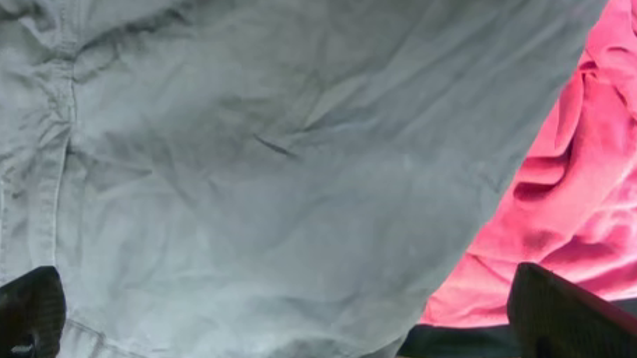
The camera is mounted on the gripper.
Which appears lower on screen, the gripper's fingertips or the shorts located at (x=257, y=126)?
The gripper's fingertips.
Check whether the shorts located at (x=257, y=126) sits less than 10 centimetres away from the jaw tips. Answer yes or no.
No.
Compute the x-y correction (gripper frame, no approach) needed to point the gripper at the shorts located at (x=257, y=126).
1.6 centimetres to the left; 3.7 centimetres down.
